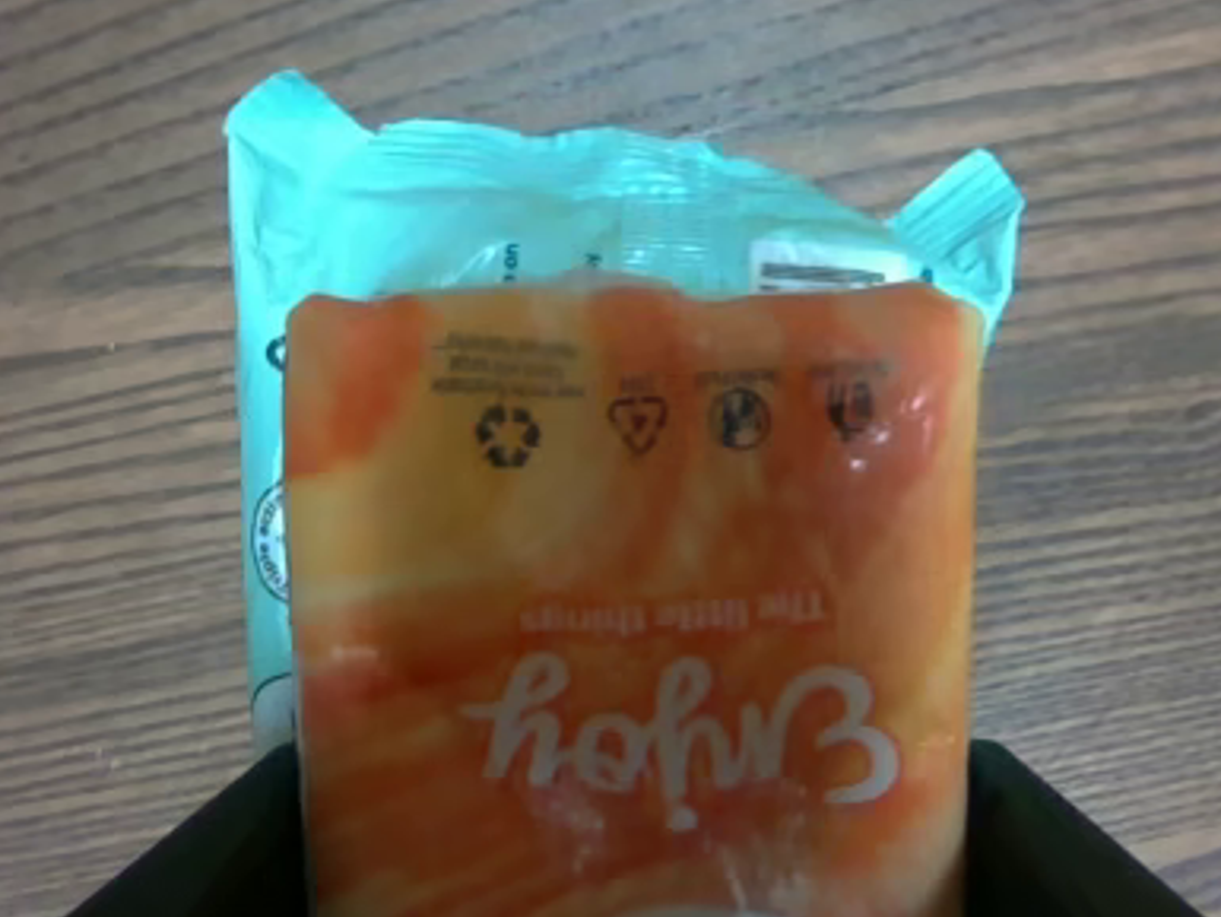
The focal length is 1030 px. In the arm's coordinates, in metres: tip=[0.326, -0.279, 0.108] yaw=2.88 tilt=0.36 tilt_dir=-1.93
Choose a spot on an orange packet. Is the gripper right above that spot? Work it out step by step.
Orange packet: at (632, 480)
Where the gripper would land: (615, 803)
Offset right in the picture ≈ 0.001 m
Offset up in the picture ≈ 0.032 m
Picture right, in the arm's axes = (cos(yaw), sin(yaw)) = (cos(2.88), sin(2.88)) = (-0.966, 0.259)
Picture up, in the arm's axes = (-sin(yaw), cos(yaw)) = (-0.259, -0.966)
Move = offset right × picture right + offset up × picture up = 0.001 × (-0.966, 0.259) + 0.032 × (-0.259, -0.966) = (-0.009, -0.031) m
Target = tip + move = (0.326, -0.279) + (-0.009, -0.031) = (0.317, -0.310) m
Length of the move = √((-0.009)² + (-0.031)²) = 0.032 m
Lined up (within 0.02 m)? 0.032 ≥ 0.02, so no
